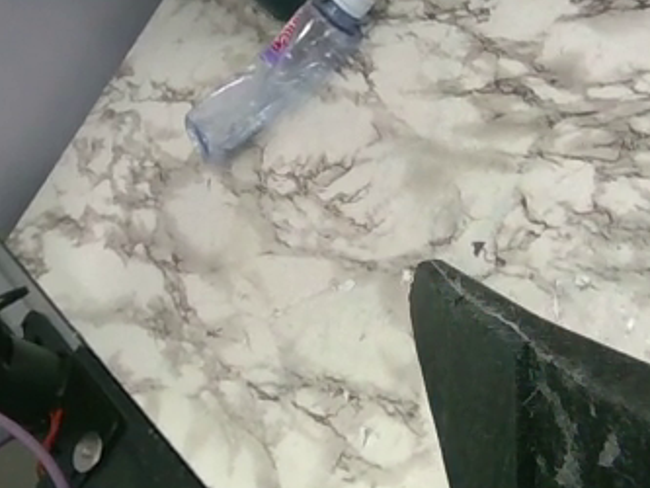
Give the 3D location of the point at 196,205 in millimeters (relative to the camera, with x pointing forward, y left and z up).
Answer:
(615, 105, 31)

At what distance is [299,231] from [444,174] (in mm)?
109

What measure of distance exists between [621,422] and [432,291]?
61mm

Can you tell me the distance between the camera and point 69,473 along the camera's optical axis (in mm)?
556

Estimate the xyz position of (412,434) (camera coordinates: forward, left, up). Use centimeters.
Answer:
(41.7, -4.4, -9.8)

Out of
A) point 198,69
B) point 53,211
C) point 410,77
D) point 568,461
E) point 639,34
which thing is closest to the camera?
point 568,461

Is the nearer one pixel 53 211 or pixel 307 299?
pixel 307 299

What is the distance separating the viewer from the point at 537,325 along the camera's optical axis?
0.11 metres

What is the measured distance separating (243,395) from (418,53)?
0.26 meters

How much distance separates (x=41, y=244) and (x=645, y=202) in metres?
0.56

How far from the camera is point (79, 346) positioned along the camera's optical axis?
2.059 feet

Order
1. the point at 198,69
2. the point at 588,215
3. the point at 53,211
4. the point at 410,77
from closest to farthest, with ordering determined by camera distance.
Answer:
the point at 588,215
the point at 410,77
the point at 198,69
the point at 53,211

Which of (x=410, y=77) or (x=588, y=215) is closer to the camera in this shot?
(x=588, y=215)

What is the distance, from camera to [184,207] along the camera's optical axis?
62.3cm

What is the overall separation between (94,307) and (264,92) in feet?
0.77

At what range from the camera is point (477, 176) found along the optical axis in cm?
46.2

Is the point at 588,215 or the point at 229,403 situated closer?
the point at 588,215

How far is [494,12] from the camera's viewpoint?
50.8 cm

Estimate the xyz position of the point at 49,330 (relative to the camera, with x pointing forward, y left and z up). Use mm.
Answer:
(655, 242, -77)

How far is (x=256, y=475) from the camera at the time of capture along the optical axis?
466 mm

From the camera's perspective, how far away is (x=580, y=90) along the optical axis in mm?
445

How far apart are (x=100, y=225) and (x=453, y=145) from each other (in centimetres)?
35.4

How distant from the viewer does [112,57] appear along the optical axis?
83.8 cm
